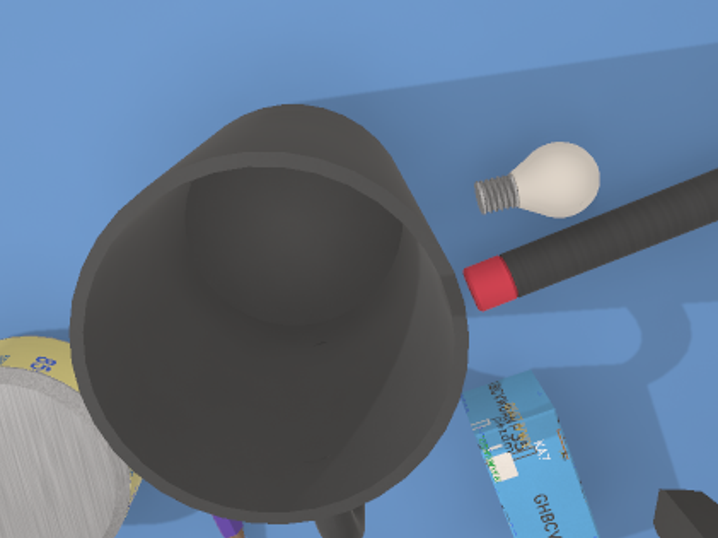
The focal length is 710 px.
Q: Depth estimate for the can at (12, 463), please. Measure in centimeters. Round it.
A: Approximately 24 centimeters.
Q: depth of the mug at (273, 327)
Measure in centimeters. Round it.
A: Approximately 26 centimeters.
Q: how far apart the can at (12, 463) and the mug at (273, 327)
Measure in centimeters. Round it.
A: Approximately 10 centimeters.
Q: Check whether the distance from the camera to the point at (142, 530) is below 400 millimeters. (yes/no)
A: Yes.
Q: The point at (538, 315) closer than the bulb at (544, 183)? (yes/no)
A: No.
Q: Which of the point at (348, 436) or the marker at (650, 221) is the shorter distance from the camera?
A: The point at (348, 436).
